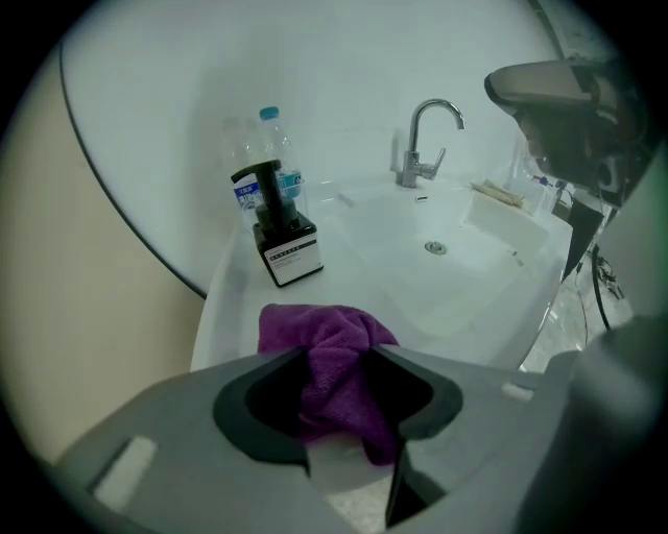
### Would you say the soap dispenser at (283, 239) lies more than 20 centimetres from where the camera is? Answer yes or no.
no

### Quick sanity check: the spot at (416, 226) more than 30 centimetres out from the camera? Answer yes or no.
yes

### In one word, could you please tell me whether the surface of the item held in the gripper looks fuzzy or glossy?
Fuzzy

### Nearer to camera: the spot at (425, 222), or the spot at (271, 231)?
the spot at (271, 231)

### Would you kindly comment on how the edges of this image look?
The corners are dark and rounded off, as is typical of a wide-angle fisheye lens.

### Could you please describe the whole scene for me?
A gripper is holding a purple cloth at the edge of a white washbasin with a chrome faucet. A black pump bottle with a white label stands on the left side of the basin, with clear plastic bottles behind it. Another piece of equipment juts in from the upper right, and some cables are visible on the right.

